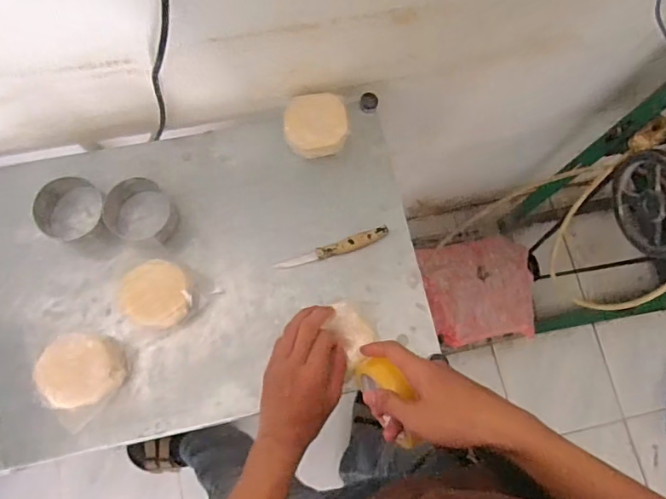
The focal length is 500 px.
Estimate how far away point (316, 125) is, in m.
0.64
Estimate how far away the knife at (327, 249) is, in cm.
64.8
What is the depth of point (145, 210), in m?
0.62
